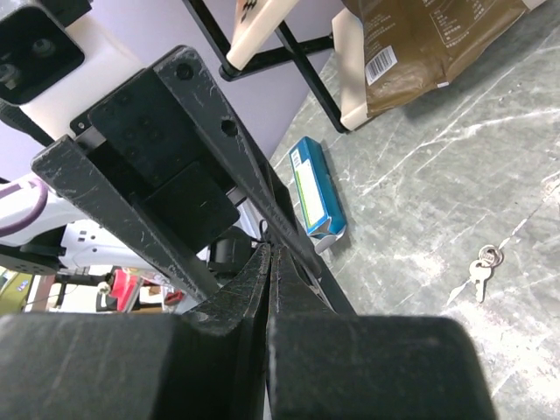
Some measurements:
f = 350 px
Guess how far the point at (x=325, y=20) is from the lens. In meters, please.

Roughly 0.682 meters from the viewpoint.

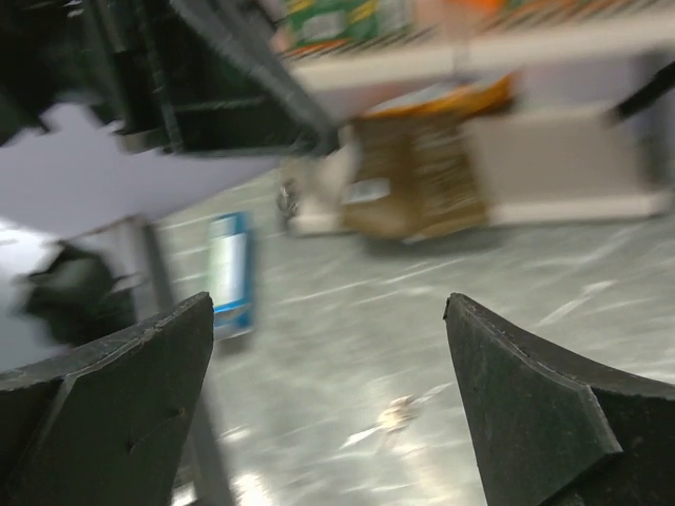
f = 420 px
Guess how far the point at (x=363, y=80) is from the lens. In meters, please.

Roughly 0.427 meters from the viewpoint.

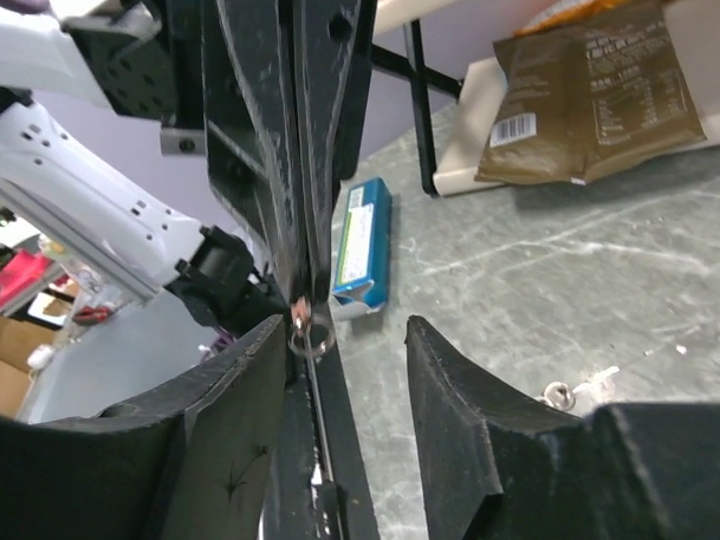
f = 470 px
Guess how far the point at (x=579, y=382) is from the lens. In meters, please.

Roughly 0.342 meters from the viewpoint.

